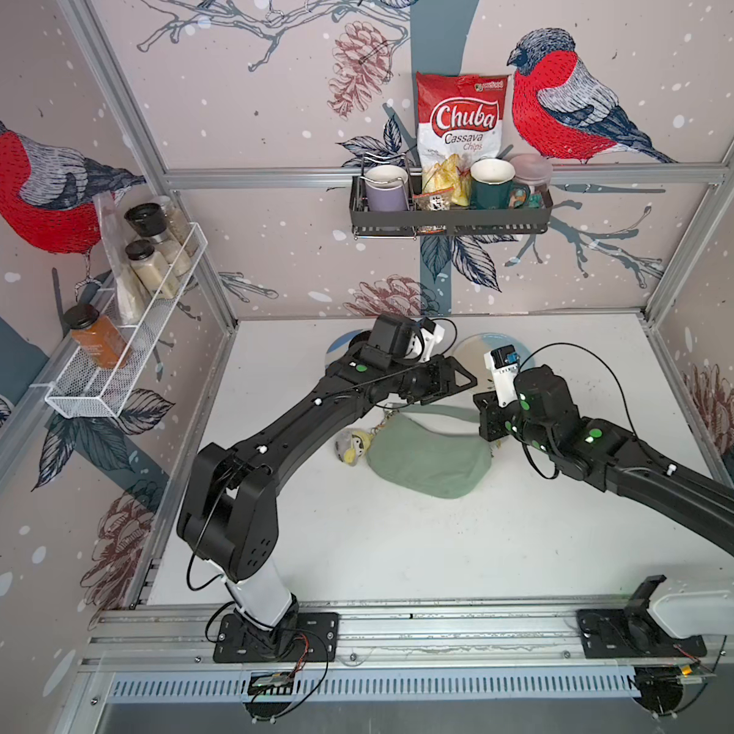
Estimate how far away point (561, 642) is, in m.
0.744
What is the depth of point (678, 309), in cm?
117.9
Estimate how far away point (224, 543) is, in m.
0.460
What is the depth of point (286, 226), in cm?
107.7
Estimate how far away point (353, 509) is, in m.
0.892
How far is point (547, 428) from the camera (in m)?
0.595
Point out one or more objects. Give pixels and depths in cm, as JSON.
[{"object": "pink lidded jar", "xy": [534, 172], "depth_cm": 86.0}, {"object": "green mug", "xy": [493, 183], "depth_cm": 81.2}]
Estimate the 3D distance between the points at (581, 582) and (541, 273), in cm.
75.7
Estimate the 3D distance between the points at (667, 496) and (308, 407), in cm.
43.1
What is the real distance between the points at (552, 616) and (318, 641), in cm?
40.3
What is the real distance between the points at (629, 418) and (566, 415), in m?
0.082
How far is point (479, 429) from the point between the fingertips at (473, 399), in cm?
9.0
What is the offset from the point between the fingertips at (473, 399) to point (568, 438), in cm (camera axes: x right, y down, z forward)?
10.6, 3.4, -19.4
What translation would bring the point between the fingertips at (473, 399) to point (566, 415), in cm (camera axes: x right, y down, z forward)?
10.0, 0.2, -20.2
